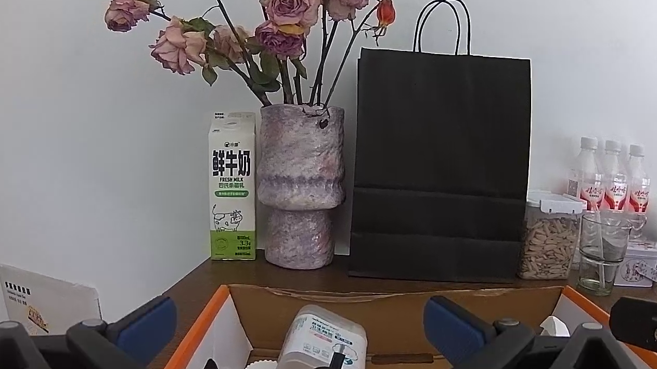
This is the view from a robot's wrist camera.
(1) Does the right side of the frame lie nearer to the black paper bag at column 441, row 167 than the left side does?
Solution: Yes.
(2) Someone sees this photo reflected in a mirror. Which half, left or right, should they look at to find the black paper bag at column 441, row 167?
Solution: Left.
